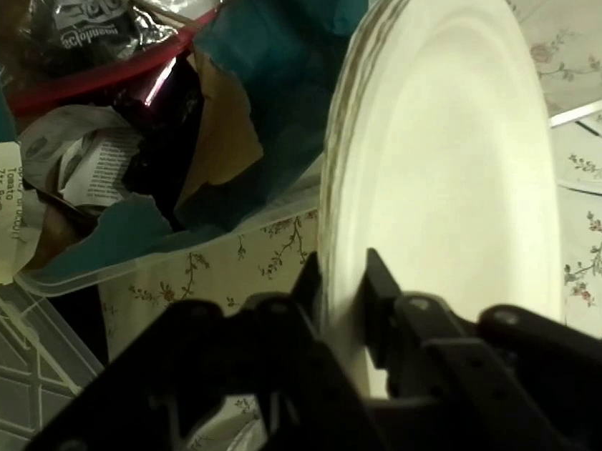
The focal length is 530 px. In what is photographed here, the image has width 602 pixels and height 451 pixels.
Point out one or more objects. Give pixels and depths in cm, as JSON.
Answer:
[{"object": "bag", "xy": [285, 53], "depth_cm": 33.9}]

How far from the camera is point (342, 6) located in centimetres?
29.6

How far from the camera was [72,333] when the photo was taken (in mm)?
436

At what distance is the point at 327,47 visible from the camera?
0.319 meters

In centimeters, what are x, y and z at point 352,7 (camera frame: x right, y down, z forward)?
(2.8, -12.3, 29.8)

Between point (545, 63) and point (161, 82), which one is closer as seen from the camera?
point (161, 82)

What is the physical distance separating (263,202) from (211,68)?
95mm

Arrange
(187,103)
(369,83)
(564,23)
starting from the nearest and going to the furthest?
(369,83) < (187,103) < (564,23)

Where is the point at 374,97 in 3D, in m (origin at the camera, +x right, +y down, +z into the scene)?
(0.021, -0.037, 0.153)

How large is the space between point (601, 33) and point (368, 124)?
601mm

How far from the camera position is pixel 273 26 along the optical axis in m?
0.337

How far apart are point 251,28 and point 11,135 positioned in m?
0.165

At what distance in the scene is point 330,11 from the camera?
300 mm

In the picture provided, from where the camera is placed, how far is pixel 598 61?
62.9cm

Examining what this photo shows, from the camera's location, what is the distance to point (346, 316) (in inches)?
5.85

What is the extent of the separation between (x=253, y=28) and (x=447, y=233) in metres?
0.195

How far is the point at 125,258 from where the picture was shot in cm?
31.5

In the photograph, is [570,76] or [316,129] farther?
[570,76]
